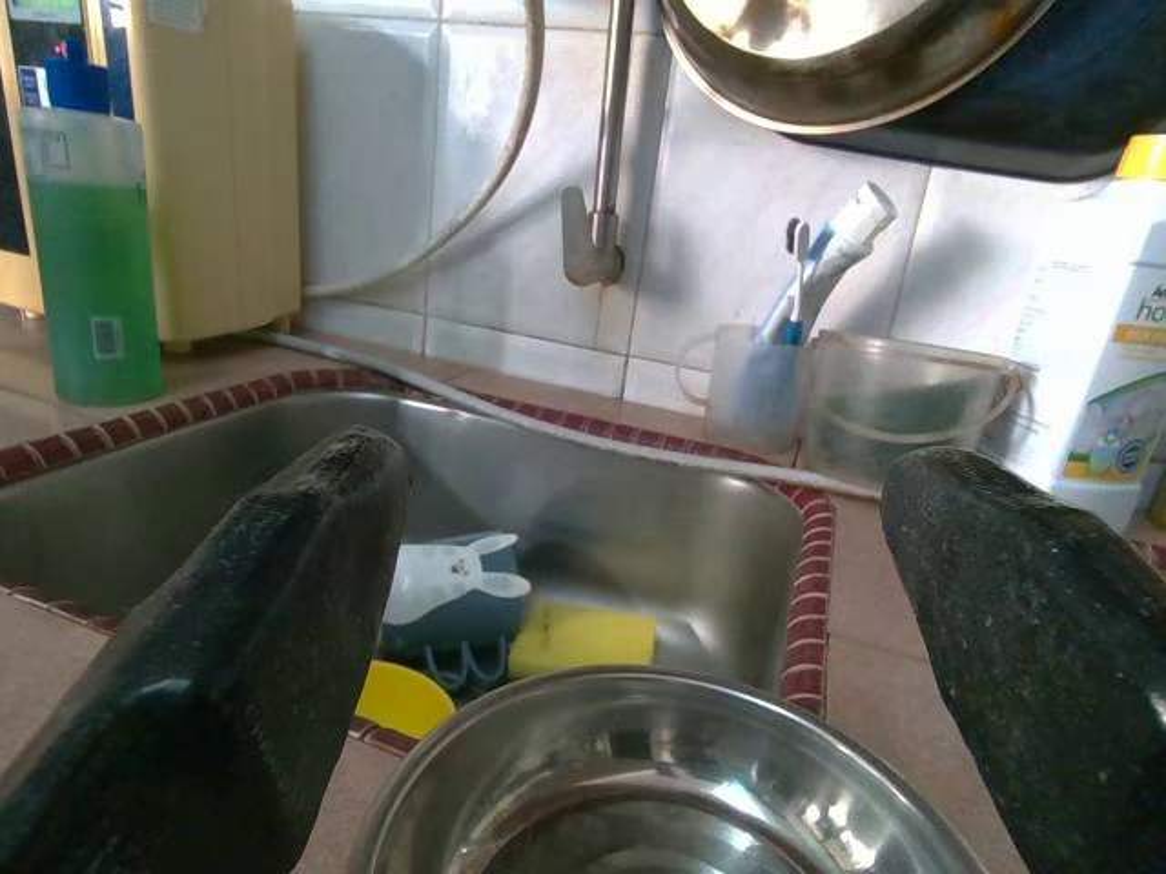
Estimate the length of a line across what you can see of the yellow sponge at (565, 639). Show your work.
Physical size ≈ 9.6 cm
Edges: (518, 639), (654, 639)
Size in the image = 654 - 518 = 136 px
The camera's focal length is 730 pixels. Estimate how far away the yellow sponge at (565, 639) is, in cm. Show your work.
Distance = focal length * physical size / size in the image = 730 * 9.6 / 136 = 51.5 cm
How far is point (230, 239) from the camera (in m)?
0.565
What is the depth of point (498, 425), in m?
0.560
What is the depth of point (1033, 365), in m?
0.443
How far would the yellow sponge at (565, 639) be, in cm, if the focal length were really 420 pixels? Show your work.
Distance = focal length * physical size / size in the image = 420 * 9.6 / 136 = 29.6 cm
